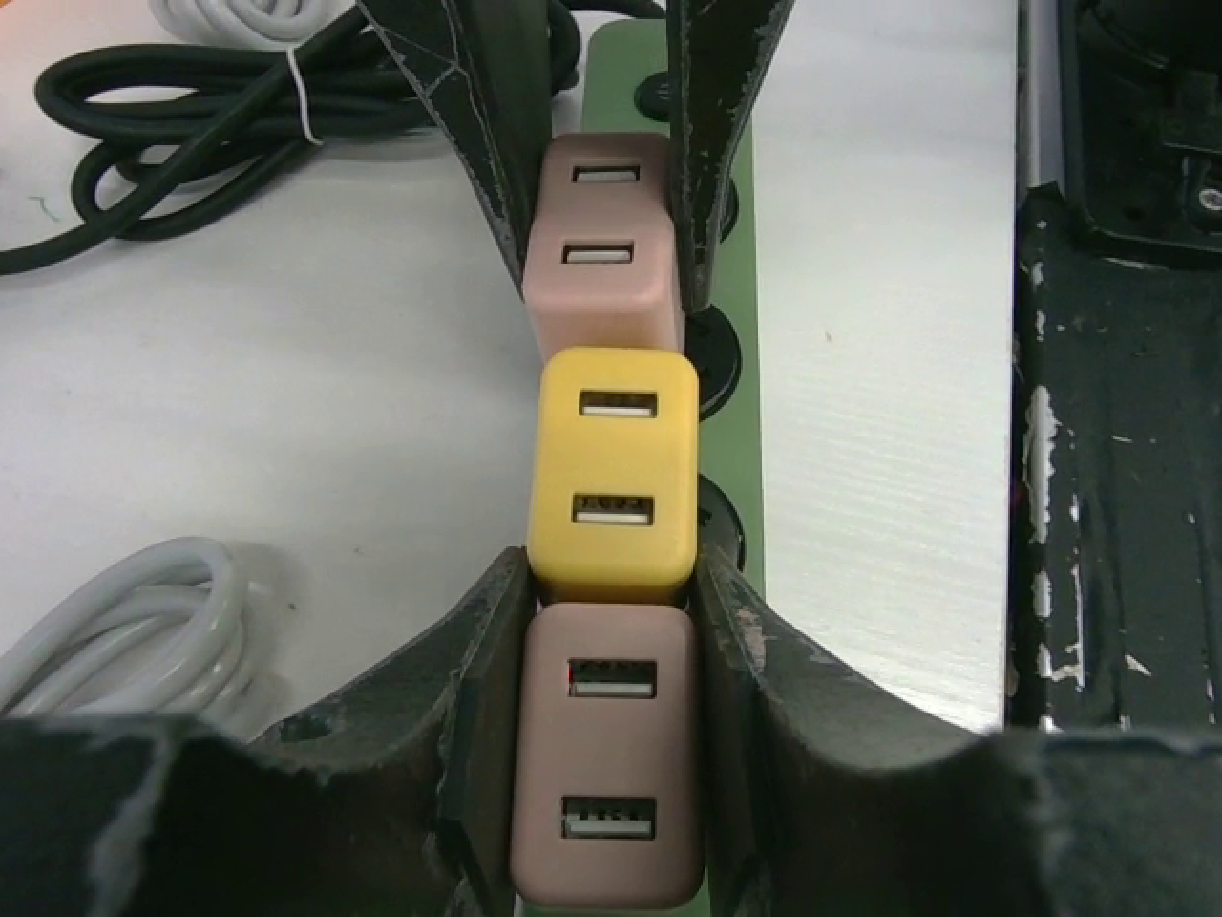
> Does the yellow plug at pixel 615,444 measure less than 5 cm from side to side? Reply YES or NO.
YES
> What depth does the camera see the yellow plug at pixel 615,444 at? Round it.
13 cm
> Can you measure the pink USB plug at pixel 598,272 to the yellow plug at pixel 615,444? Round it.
3 cm
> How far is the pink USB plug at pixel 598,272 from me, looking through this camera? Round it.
14 cm
